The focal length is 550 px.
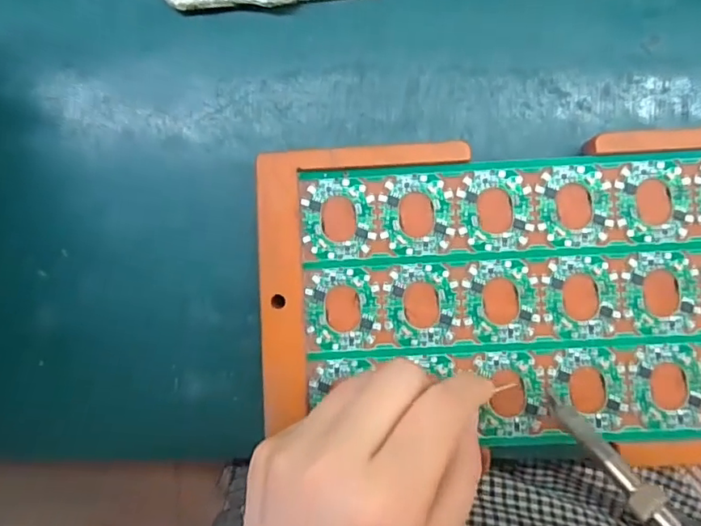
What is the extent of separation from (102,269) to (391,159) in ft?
0.47

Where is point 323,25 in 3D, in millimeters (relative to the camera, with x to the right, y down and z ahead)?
(-12, -111, 251)

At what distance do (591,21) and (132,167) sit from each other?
8.78 inches

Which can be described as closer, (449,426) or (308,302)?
(449,426)

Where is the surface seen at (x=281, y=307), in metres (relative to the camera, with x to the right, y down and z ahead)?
(-0.029, 0.019, 0.239)

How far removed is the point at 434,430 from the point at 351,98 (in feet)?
0.50

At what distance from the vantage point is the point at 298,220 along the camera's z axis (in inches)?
9.49

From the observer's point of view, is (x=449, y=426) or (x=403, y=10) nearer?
(x=449, y=426)

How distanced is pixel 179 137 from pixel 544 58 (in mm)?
174

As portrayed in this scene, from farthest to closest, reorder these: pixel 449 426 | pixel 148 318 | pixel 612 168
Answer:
pixel 148 318
pixel 612 168
pixel 449 426

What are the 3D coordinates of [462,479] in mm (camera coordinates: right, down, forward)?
(40, 76, 197)

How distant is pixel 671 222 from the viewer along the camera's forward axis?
230 mm

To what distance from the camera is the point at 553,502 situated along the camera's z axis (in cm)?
32.8

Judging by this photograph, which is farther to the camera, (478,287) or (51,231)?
(51,231)

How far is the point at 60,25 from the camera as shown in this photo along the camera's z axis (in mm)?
263

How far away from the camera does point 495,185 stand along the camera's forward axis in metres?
0.24

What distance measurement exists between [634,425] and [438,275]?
10.4cm

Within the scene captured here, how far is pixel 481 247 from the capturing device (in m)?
0.24

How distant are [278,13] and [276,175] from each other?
0.08m

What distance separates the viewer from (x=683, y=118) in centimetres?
24.1

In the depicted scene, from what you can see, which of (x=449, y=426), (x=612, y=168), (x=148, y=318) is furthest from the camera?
(x=148, y=318)

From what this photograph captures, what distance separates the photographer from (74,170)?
0.849 ft

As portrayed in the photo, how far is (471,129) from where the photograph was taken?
24.7 cm
